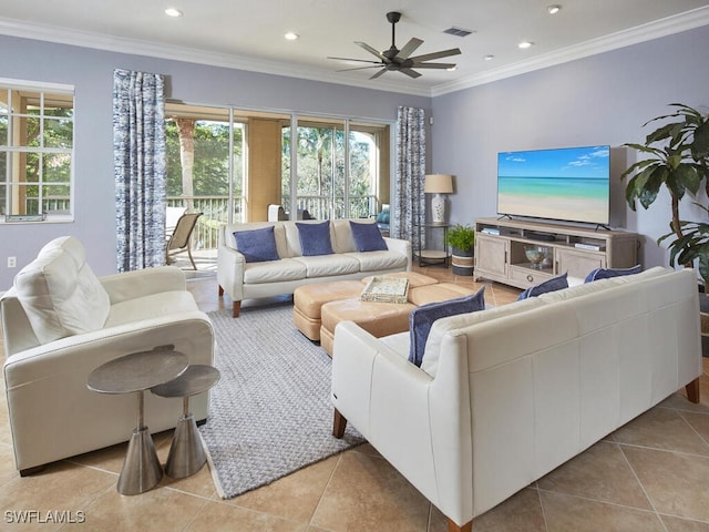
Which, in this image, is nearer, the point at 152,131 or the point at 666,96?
the point at 666,96

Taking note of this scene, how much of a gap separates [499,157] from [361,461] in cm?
476

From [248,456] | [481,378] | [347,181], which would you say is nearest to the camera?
[481,378]

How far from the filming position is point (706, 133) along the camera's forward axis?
3.34m

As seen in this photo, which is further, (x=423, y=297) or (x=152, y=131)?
(x=152, y=131)

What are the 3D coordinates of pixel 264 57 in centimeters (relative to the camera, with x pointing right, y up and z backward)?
(-113, 261, -554)

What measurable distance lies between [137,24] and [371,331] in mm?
3952

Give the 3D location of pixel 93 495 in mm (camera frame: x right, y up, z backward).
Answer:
(-1050, -925, -1784)

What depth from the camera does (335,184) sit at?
22.1ft

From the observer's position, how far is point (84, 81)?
4.84 metres

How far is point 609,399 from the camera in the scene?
1.93 m

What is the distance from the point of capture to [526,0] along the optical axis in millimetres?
3734

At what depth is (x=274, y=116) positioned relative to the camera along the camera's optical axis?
20.1 ft

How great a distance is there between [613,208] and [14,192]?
641 cm

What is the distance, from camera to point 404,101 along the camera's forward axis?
6988 mm

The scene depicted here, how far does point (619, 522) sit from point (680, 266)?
11.5 ft

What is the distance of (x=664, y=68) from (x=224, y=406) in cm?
489

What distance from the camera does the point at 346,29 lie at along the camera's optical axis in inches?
176

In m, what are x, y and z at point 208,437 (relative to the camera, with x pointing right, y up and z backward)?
(-0.72, -0.85, -2.20)

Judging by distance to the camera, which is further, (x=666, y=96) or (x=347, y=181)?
(x=347, y=181)

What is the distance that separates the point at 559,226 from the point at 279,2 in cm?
363

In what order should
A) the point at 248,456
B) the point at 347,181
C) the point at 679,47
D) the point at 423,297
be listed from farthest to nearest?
the point at 347,181, the point at 679,47, the point at 423,297, the point at 248,456

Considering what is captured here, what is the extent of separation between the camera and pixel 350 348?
6.55ft
